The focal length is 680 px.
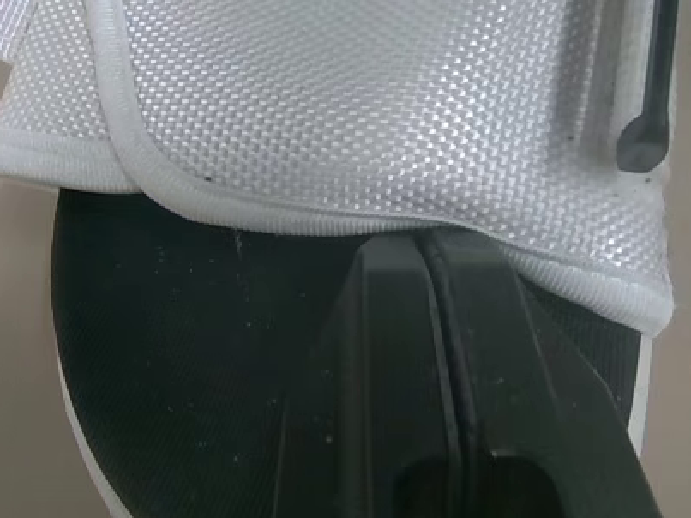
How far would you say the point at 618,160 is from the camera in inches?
3.48

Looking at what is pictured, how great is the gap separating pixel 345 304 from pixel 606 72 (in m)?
0.05

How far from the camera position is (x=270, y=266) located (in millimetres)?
99

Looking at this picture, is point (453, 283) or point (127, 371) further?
point (127, 371)

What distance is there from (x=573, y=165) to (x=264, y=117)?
0.04 metres

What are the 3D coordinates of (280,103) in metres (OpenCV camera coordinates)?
(-0.009, -0.022, 0.096)

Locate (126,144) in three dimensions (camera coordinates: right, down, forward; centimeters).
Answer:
(-3.3, -1.7, 10.1)

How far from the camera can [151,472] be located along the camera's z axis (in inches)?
3.73

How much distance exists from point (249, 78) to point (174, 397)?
0.05 metres

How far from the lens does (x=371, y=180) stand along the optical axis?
0.292 feet

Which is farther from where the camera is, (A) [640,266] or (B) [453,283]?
(A) [640,266]

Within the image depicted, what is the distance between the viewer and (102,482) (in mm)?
98

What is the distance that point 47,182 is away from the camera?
109 millimetres

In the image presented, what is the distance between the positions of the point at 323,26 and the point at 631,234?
0.05m

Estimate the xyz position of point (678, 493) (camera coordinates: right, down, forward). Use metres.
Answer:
(0.047, 0.033, 0.095)

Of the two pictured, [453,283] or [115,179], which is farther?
[115,179]

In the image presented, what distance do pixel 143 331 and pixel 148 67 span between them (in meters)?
0.04

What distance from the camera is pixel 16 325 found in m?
0.13

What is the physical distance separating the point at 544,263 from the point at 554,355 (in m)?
0.02

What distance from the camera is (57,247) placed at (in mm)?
114

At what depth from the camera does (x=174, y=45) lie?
104mm
